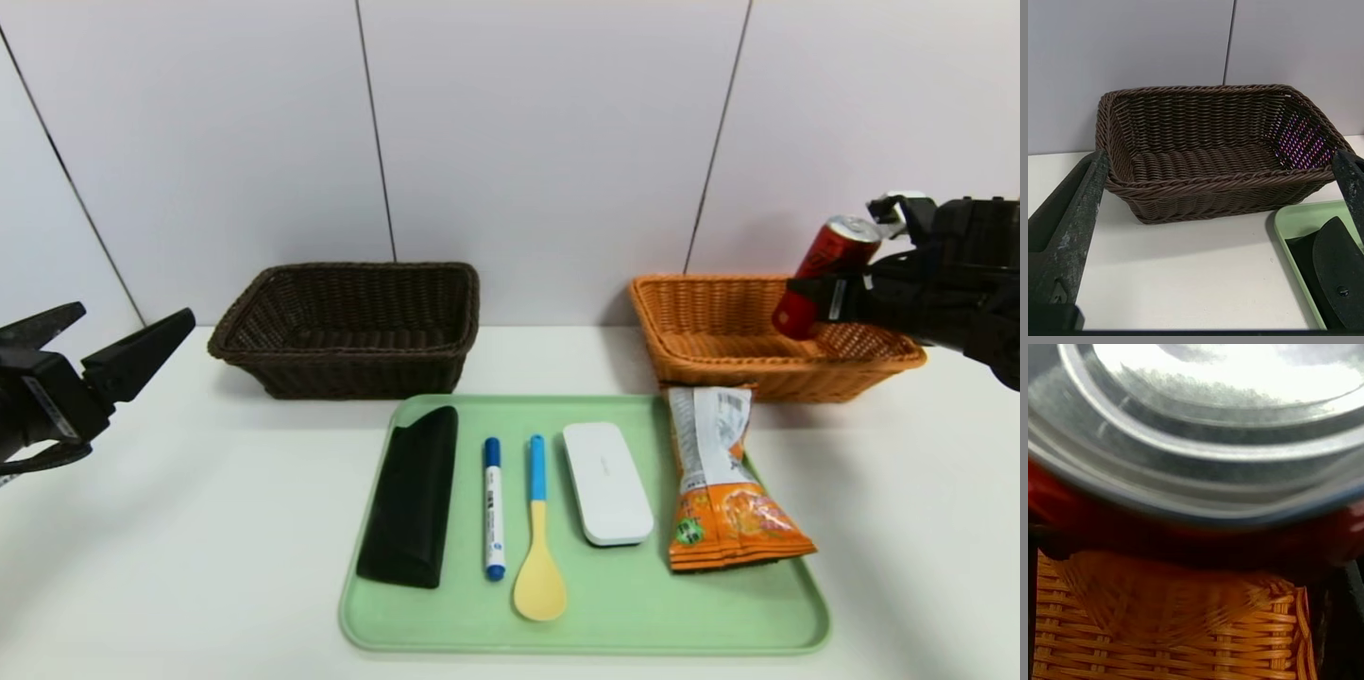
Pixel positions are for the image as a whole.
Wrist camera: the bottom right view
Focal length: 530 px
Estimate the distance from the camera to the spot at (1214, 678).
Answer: 9 in.
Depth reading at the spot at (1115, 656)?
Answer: 9 in.
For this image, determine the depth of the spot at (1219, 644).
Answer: 9 in.
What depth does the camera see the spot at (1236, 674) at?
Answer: 9 in.
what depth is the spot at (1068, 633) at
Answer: 9 in.
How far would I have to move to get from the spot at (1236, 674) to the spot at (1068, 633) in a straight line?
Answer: 3 in.
